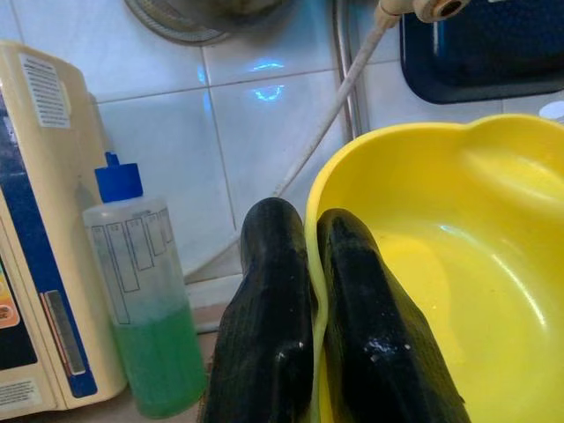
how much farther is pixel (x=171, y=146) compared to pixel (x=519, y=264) Estimated 27.7 cm.
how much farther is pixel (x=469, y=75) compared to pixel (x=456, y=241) Estimated 27.0 cm.
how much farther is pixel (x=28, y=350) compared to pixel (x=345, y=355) Estimated 19.8 cm.
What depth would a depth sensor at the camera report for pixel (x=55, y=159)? 25.0 cm or so.
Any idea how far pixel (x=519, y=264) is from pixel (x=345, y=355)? ~12.5 cm
